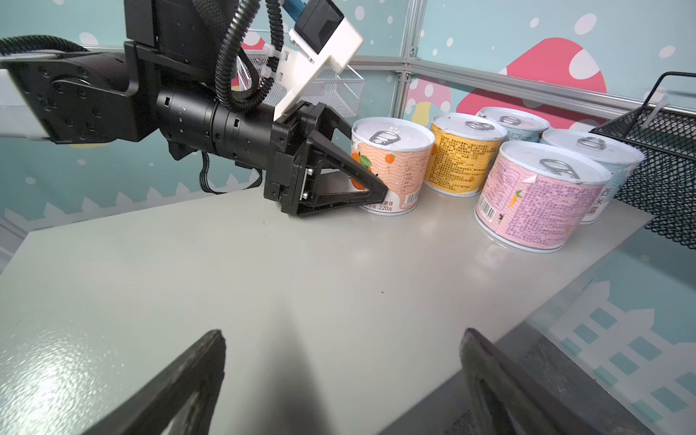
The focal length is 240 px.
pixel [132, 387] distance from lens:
11 cm
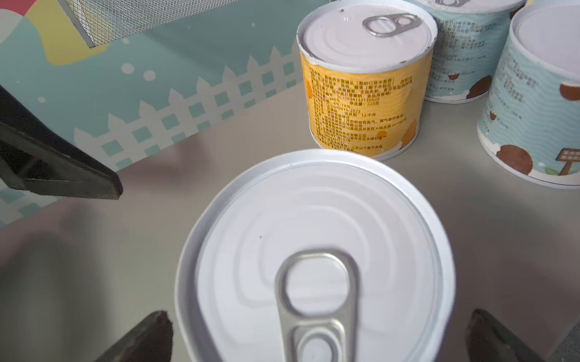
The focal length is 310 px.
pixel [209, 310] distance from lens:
9 cm
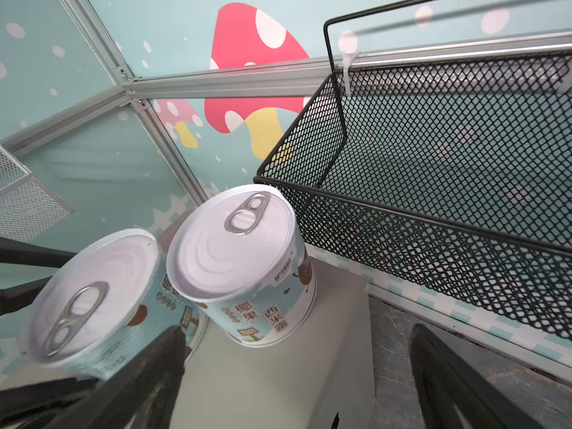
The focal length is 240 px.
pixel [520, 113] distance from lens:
19 cm
